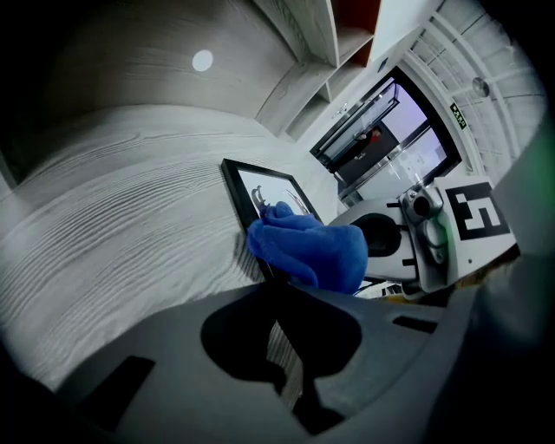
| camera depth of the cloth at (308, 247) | 10 cm |
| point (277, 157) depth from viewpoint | 32 cm |
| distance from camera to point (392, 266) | 9 cm |
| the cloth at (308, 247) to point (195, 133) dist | 24 cm |
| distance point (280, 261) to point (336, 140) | 249 cm |
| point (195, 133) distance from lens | 17 cm |
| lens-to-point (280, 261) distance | 10 cm |
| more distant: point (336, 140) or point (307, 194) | point (336, 140) |
